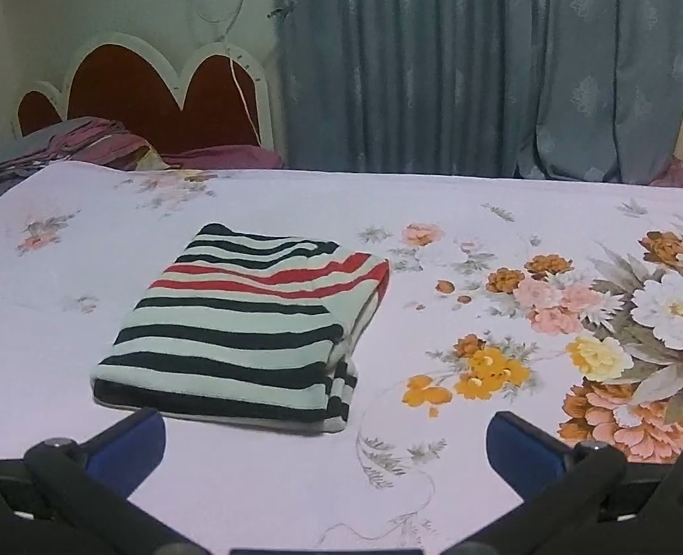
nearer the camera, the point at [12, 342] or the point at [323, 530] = point at [323, 530]
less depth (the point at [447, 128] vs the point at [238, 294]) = point at [238, 294]
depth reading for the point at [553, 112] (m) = 1.57
